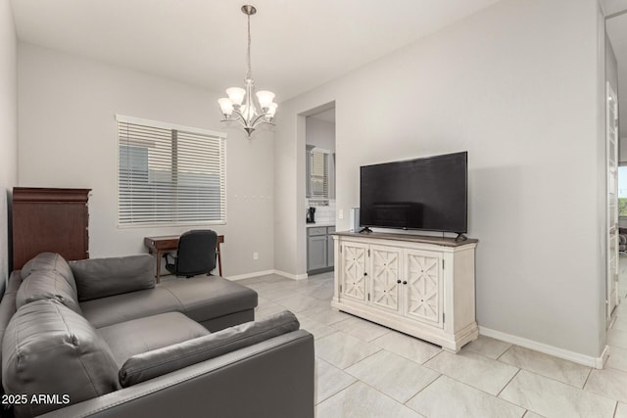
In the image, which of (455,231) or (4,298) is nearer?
(4,298)

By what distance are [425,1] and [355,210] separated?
2236 mm

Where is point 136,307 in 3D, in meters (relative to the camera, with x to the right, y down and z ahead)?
(-1.31, 0.73, 2.31)

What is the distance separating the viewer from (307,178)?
5.88 meters

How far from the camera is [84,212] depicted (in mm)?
3027

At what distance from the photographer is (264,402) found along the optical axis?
1144 millimetres

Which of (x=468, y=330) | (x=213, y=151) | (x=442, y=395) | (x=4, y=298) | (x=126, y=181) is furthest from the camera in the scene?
(x=213, y=151)

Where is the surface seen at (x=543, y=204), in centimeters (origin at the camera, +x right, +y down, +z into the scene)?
(192, -4, 261)

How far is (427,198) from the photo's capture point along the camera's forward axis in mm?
3098

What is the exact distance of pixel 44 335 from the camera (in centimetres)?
91

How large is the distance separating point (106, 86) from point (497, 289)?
5.05m

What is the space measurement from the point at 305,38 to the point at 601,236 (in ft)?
10.8

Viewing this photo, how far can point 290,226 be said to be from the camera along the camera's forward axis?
5.29 metres

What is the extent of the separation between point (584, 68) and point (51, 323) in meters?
3.58

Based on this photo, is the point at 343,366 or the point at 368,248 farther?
the point at 368,248

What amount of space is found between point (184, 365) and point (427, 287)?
7.56 feet

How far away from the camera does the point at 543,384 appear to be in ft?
7.07

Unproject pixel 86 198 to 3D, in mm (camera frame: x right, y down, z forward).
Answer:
(-2205, -105, 3033)

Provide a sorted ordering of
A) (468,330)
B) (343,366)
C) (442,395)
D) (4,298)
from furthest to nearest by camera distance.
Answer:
(468,330), (343,366), (442,395), (4,298)

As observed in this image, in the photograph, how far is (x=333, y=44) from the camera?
3535mm

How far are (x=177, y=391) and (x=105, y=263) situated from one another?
2188mm

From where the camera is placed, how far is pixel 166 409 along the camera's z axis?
0.92 metres

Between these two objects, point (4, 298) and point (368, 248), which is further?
point (368, 248)
